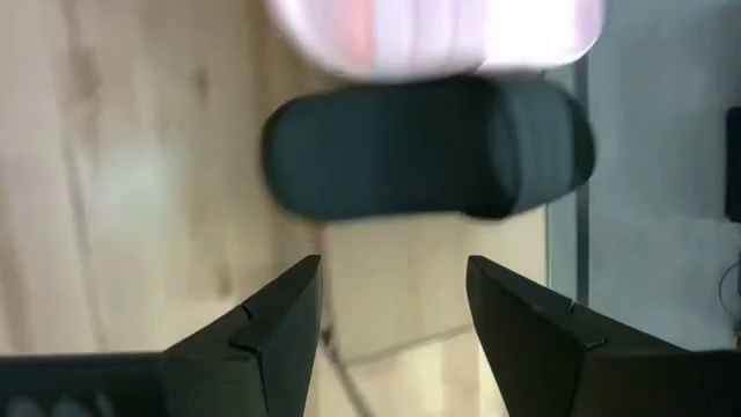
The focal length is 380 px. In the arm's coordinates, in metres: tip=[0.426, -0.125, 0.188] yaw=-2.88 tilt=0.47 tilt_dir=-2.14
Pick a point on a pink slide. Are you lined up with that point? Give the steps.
Pink slide: at (434, 28)
Going straight down, the gripper lands at: (314, 228)
Offset right in the image ≈ 0.064 m
Offset up in the image ≈ 0.114 m
Image right, in the arm's axes = (cos(yaw), sin(yaw)) = (cos(-2.88), sin(-2.88)) = (-0.966, -0.259)
Image up, in the arm's axes = (-sin(yaw), cos(yaw)) = (0.259, -0.966)
Move = offset right × image right + offset up × image up = 0.064 × (-0.966, -0.259) + 0.114 × (0.259, -0.966) = (-0.032, -0.127) m
Goal = tip + move = (0.426, -0.125) + (-0.032, -0.127) = (0.394, -0.252) m
Length of the move = √((-0.032)² + (-0.127)²) = 0.131 m
Lined up (within 0.02 m)? 0.131 ≥ 0.02, so no
